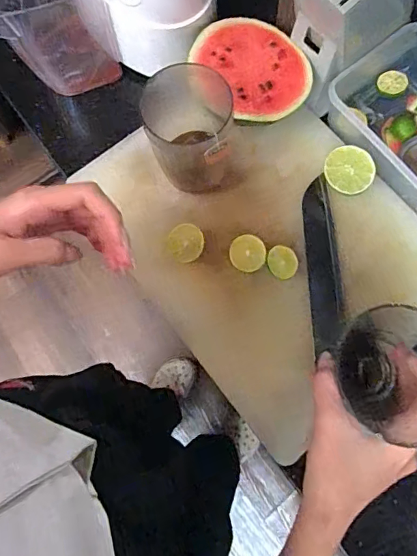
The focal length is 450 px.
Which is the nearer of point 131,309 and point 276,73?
point 276,73

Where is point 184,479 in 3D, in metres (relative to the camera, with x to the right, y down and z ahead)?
(-0.053, 0.479, 1.214)

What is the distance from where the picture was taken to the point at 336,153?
493 millimetres

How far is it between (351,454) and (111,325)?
106.0 cm

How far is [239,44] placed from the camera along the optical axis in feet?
1.567

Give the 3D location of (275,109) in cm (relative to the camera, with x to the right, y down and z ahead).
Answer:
(7.5, -18.9, 47.2)

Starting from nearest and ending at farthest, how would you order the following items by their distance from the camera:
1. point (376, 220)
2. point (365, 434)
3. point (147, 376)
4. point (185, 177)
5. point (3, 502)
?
point (3, 502), point (365, 434), point (185, 177), point (376, 220), point (147, 376)

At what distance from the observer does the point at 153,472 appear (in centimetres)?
122.3

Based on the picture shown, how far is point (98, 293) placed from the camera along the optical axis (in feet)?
4.481

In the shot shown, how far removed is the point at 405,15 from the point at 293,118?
0.181 metres

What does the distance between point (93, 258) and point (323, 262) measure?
953 mm

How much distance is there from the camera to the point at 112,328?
4.409 ft

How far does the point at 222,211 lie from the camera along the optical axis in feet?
1.746

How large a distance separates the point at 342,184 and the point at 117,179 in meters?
0.267

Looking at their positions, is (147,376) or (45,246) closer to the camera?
(45,246)

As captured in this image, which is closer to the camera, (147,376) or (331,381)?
(331,381)

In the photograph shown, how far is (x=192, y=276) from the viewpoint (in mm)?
524

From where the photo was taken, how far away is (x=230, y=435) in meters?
1.250

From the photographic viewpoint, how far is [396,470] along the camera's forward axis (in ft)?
1.163

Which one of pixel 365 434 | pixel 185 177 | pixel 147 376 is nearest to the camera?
pixel 365 434

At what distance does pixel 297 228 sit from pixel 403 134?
184 millimetres

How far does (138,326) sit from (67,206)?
3.434ft

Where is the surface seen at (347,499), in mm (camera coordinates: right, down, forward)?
(103, 157, 355)
